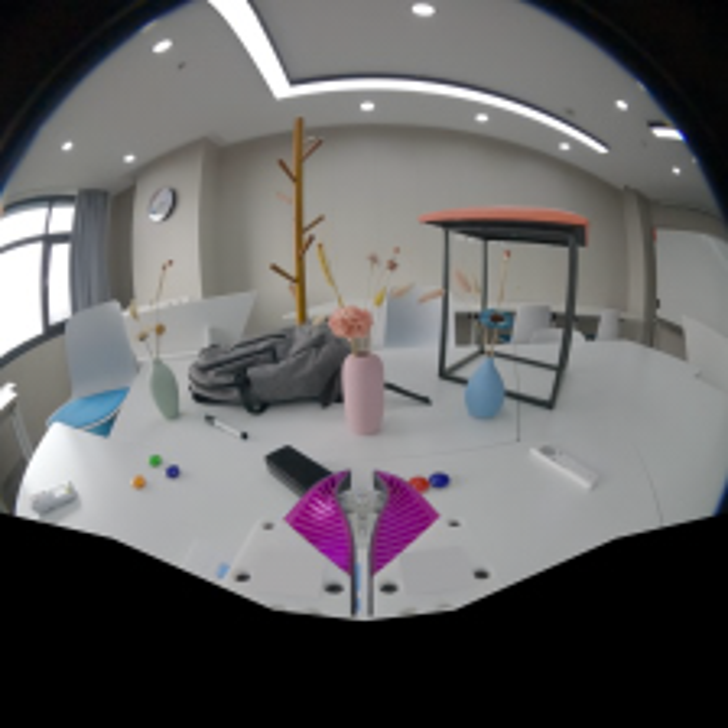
How far back from the lens is the point at (x=190, y=157)?
[A] 3.24 m
[B] 1.78 m
B

Is the separation between the point at (x=476, y=203) and the camera under 1.2 m?
[A] Yes
[B] No
B

The point at (x=362, y=287) — depth?
[A] 0.60 m
[B] 1.62 m
[C] 0.98 m
[D] 2.66 m
D

Which one's further back, the point at (x=492, y=180) or the point at (x=268, y=456)?
[A] the point at (x=492, y=180)
[B] the point at (x=268, y=456)
A

Estimate the camera's range to the point at (x=508, y=186).
[A] 0.79 m
[B] 0.46 m
[C] 2.28 m
[D] 1.34 m
C

Compute the depth of the point at (x=372, y=151) in camera coordinates.
[A] 2.21 m
[B] 4.64 m
[C] 9.72 m
A

